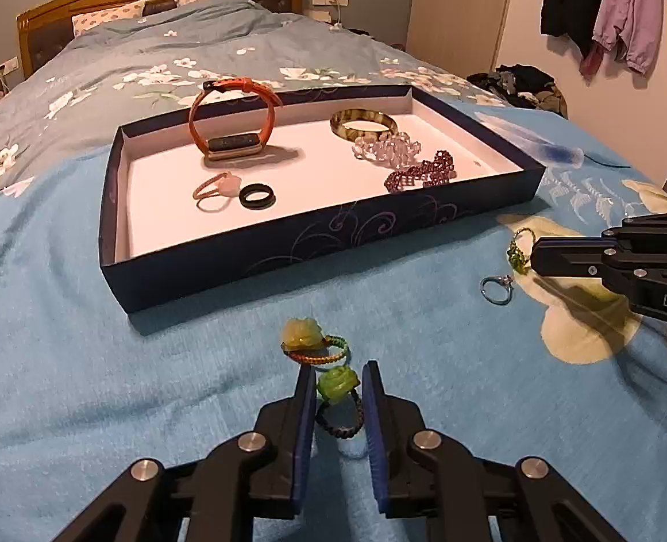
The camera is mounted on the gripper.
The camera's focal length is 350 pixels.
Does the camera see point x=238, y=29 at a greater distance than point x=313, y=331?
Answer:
Yes
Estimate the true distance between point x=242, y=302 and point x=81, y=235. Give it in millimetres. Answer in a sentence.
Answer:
The 3D distance between point x=242, y=302 and point x=81, y=235 comes to 130 millimeters.
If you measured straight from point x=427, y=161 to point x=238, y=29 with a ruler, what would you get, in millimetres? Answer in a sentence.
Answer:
The Euclidean distance from point x=427, y=161 to point x=238, y=29 measures 1550 millimeters.
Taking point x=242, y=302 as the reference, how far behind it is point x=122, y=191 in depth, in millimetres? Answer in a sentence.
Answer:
Subtracting the depth of point x=242, y=302 from that of point x=122, y=191 gives 47 millimeters.
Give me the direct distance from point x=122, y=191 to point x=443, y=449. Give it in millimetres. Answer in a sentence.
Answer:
The direct distance between point x=122, y=191 and point x=443, y=449 works out to 241 millimeters.
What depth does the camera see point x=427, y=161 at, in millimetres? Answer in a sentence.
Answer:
From the viewpoint of this photo, point x=427, y=161 is 267 millimeters away.
